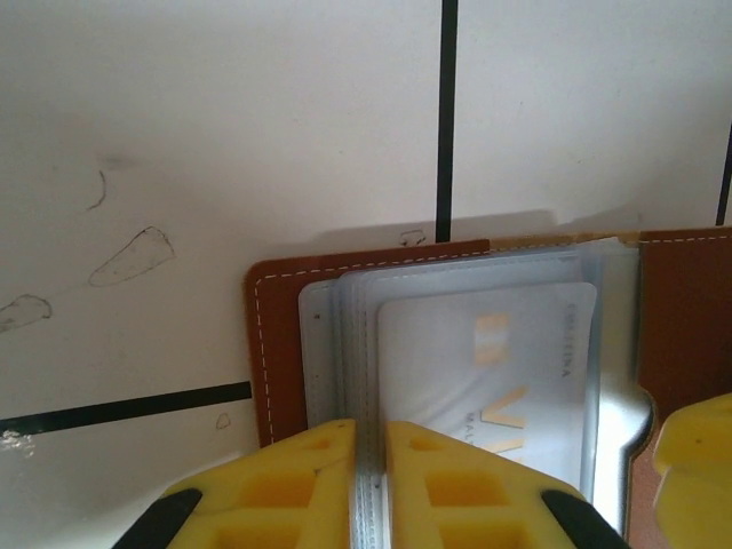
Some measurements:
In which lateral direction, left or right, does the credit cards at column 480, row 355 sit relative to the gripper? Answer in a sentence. Relative to the end effector, the credit cards at column 480, row 355 falls on the right.
